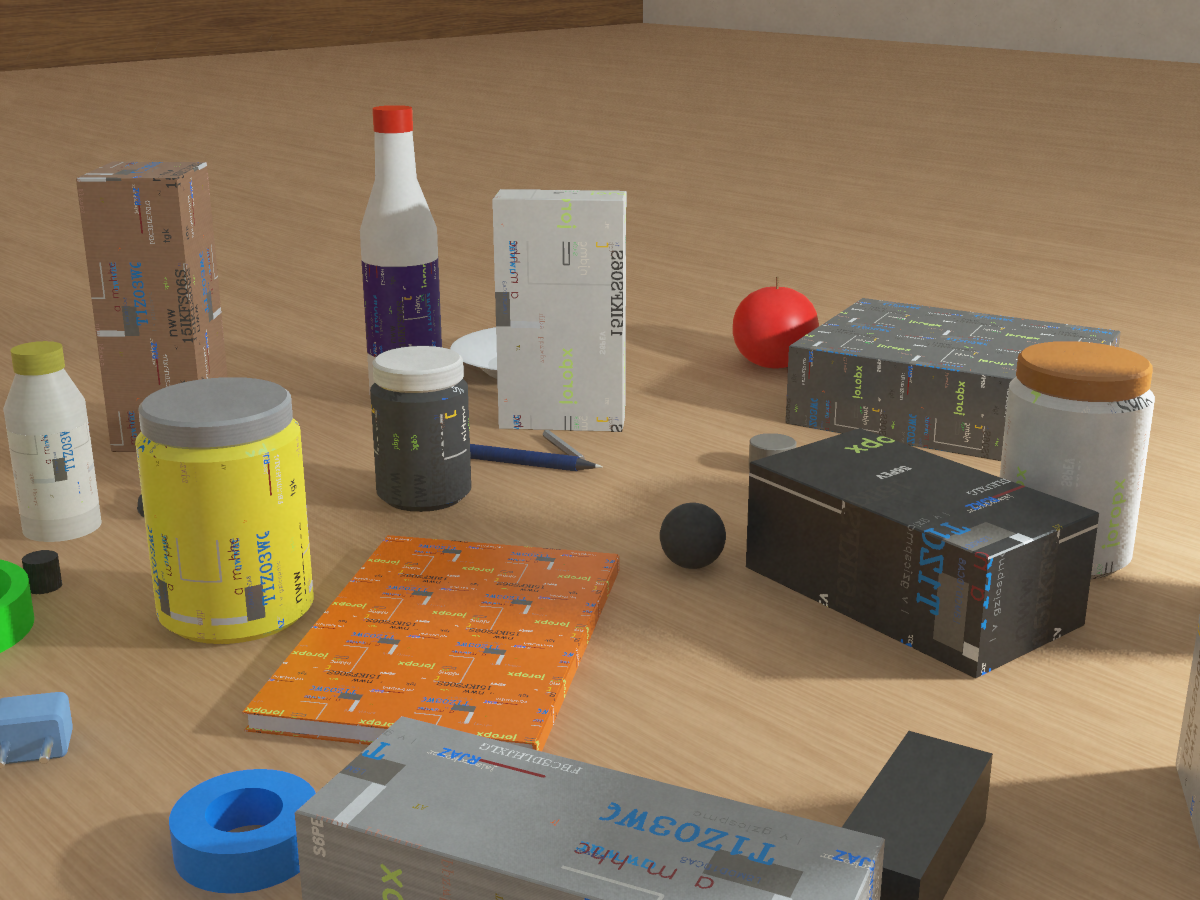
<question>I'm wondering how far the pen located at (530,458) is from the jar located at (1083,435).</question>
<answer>0.384 metres</answer>
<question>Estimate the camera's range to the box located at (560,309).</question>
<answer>1.062 metres</answer>
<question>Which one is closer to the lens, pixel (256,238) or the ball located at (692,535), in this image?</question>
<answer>the ball located at (692,535)</answer>
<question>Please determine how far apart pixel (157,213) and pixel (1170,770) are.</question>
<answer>0.725 metres</answer>
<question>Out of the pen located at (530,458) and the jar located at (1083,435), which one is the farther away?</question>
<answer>the pen</answer>
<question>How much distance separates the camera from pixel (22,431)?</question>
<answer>0.880 metres</answer>
